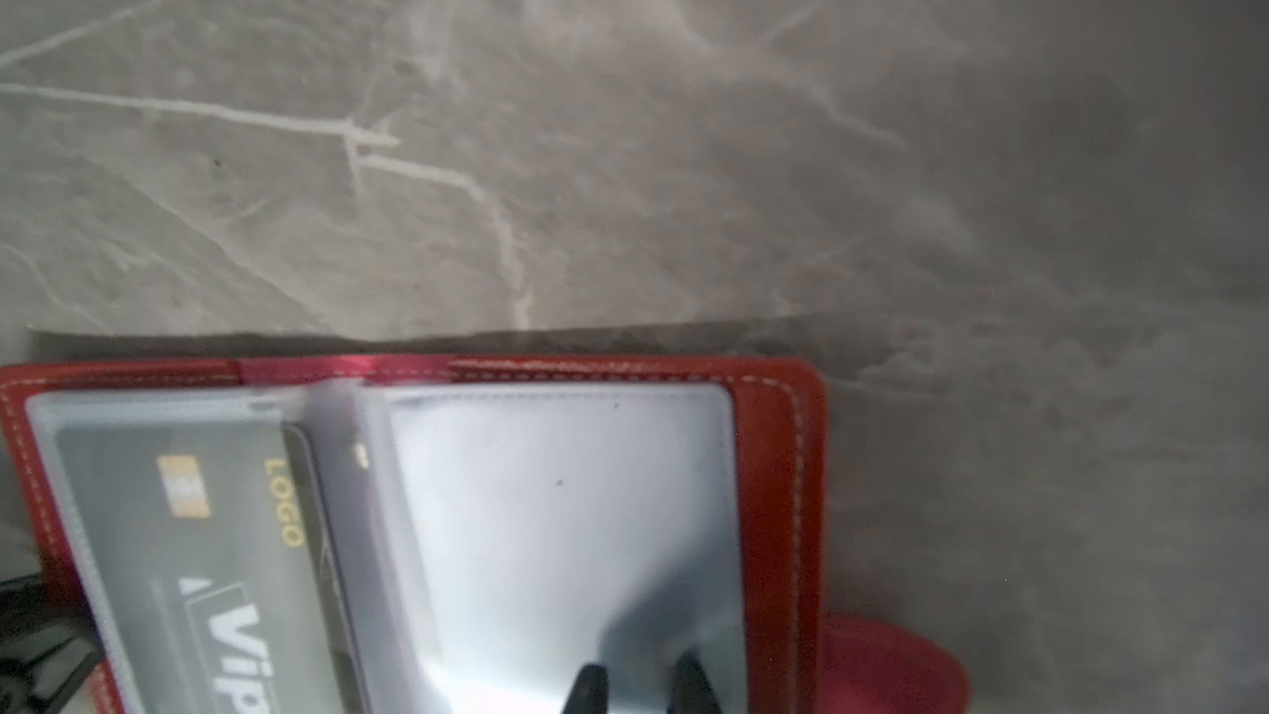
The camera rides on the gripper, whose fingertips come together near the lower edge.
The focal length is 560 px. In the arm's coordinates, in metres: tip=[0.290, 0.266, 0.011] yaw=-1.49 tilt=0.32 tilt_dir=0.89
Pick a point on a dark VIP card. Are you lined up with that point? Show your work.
Dark VIP card: pixel (193, 497)
Where the gripper would land: (625, 696)
Error right in the image ≈ -0.075 m
Error up in the image ≈ 0.029 m
Image right, in the arm's axes = (cos(yaw), sin(yaw)) = (cos(-1.49), sin(-1.49)) = (0.081, -0.997)
Image up, in the arm's axes = (-sin(yaw), cos(yaw)) = (0.997, 0.081)
Move = error right * image right + error up * image up = -0.075 * (0.081, -0.997) + 0.029 * (0.997, 0.081) = (0.023, 0.077) m
Target = tip + move = (0.290, 0.266) + (0.023, 0.077) = (0.313, 0.343) m
Length of the move = sqrt(0.023^2 + 0.077^2) = 0.080 m
Lined up (within 0.02 m)? 0.080 >= 0.02, so no
